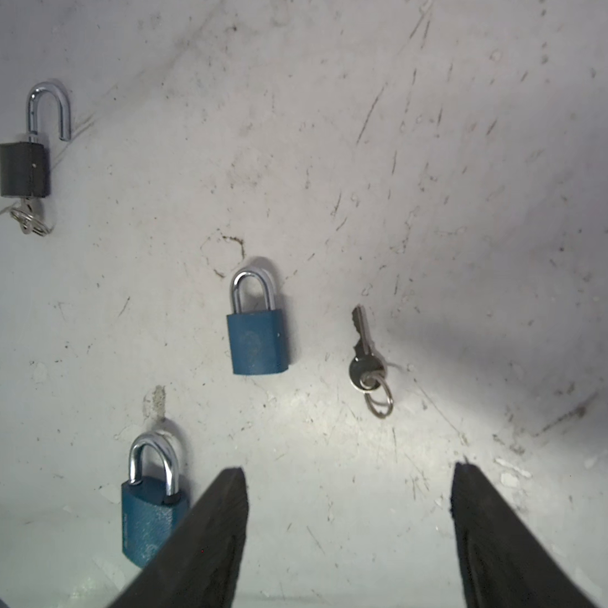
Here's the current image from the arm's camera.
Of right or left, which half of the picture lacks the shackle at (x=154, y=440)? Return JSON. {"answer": "right"}
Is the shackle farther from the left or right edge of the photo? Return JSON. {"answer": "right"}
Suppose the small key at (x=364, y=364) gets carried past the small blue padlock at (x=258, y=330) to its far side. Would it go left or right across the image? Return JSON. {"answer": "left"}
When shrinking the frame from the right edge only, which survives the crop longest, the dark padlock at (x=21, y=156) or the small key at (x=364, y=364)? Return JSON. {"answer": "the dark padlock"}
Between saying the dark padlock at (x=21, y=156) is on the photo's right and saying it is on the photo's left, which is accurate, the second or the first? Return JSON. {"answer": "the second"}
